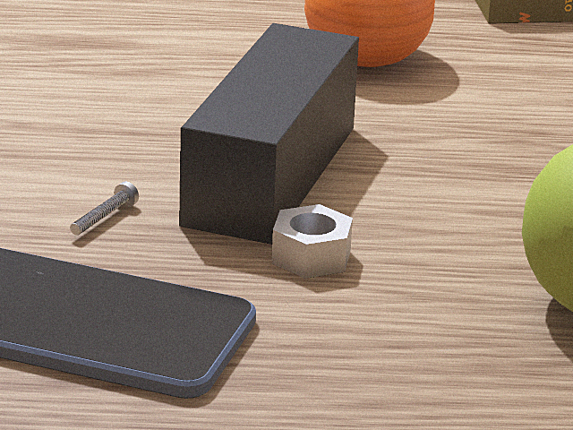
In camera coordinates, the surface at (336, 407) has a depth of seventy-nine centimetres.
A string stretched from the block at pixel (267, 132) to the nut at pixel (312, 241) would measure five centimetres.
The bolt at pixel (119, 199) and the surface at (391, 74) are twenty-one centimetres apart.
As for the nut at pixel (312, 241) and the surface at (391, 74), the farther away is the surface at (391, 74).
